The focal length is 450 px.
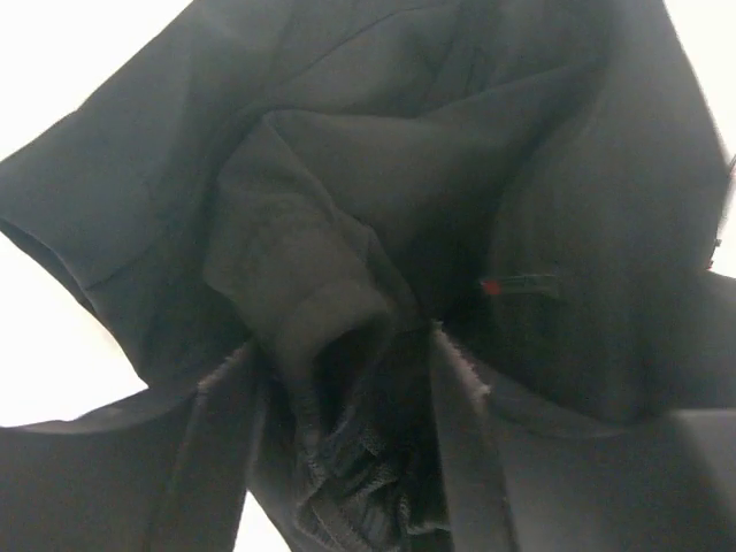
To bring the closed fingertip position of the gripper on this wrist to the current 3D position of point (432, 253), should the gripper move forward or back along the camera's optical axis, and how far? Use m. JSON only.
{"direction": "forward", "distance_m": 0.029}

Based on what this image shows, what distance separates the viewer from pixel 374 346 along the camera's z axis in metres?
0.132

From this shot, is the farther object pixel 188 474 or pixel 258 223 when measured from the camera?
pixel 258 223

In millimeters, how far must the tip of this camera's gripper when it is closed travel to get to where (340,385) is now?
20

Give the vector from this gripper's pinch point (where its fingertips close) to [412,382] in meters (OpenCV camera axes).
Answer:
(0.023, 0.023, 0.025)

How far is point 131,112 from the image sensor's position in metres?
0.117

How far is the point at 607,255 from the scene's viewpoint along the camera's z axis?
149mm

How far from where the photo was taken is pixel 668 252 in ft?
0.464

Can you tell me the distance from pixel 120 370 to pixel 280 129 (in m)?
0.091

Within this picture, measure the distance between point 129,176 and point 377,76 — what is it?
9.1 centimetres

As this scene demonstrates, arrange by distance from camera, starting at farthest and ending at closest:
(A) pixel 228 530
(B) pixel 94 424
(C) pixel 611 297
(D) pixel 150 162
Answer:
(C) pixel 611 297, (D) pixel 150 162, (A) pixel 228 530, (B) pixel 94 424

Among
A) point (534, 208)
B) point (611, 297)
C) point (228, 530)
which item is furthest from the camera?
point (534, 208)

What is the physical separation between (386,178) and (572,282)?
7.3 cm

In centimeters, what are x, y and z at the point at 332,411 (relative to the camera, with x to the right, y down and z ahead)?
(-1.1, 4.0, 13.8)

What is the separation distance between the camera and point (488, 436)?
0.246 ft

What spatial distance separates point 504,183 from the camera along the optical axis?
179mm

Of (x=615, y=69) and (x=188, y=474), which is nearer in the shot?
(x=188, y=474)

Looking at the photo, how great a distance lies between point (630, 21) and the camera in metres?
0.156

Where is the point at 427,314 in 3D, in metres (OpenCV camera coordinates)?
(0.024, 0.014, 0.185)

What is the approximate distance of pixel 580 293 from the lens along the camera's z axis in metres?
0.154

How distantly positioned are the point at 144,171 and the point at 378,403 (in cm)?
10.9

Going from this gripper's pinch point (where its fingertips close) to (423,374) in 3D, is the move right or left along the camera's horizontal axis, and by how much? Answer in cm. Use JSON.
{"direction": "right", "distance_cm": 2.8}

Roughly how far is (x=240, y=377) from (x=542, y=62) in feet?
0.513

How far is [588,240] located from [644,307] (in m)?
0.028

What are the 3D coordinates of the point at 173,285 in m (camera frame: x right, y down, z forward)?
(-0.057, 0.002, 0.132)

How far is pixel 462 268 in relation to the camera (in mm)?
187

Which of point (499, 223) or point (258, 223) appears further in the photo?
point (499, 223)
